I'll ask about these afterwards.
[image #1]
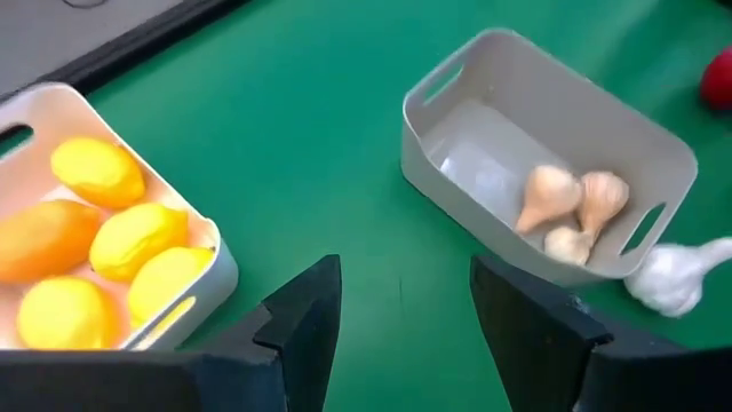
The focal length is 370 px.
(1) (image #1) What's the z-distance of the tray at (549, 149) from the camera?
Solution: 362 mm.
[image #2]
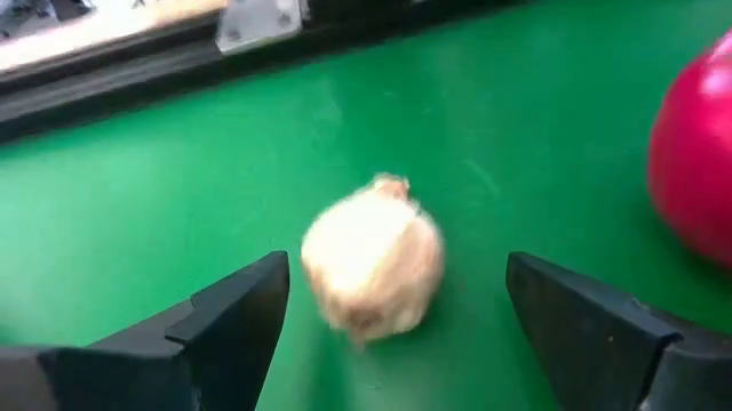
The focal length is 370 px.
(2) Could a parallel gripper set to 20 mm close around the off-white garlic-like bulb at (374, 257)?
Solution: No.
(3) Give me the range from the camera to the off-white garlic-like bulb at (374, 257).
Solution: 97 mm.
